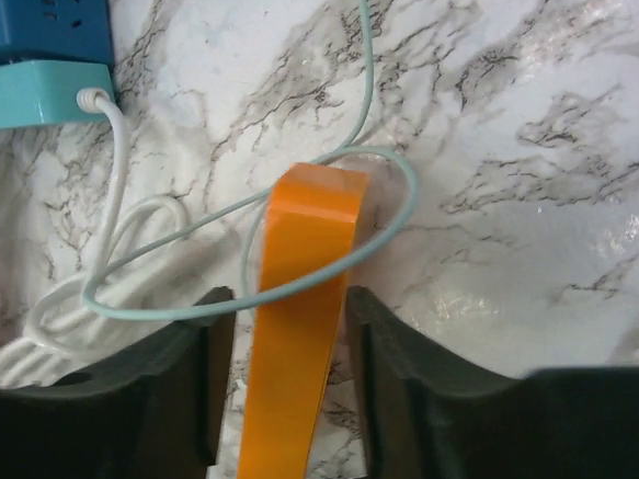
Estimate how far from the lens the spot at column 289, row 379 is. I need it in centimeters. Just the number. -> 15.0
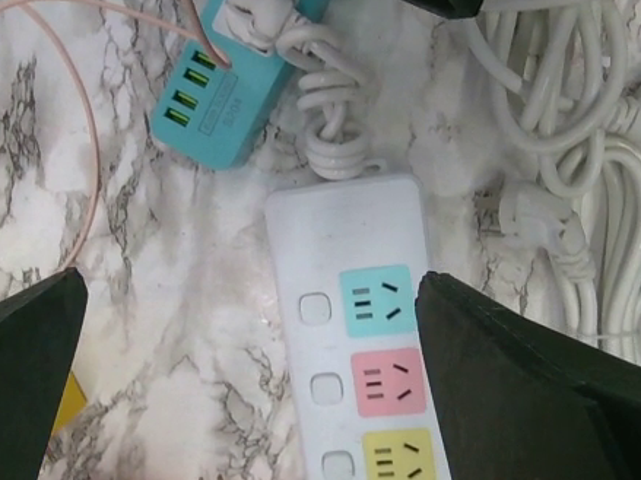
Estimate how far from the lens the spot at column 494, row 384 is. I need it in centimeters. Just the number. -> 10.1
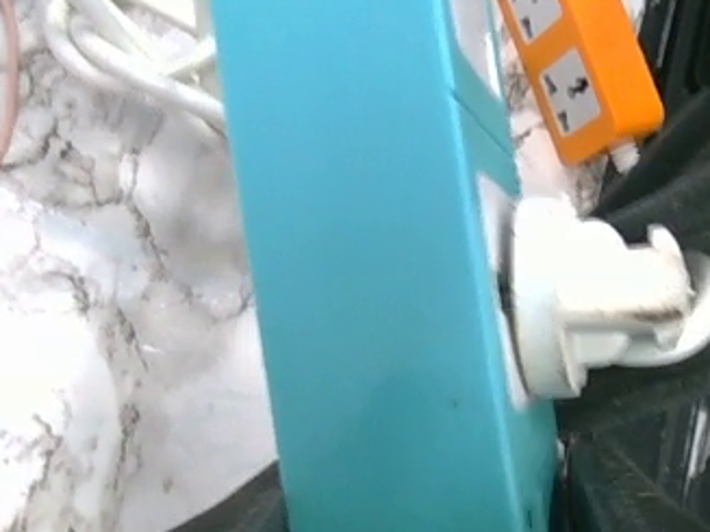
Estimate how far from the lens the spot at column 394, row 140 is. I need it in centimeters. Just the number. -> 10.8
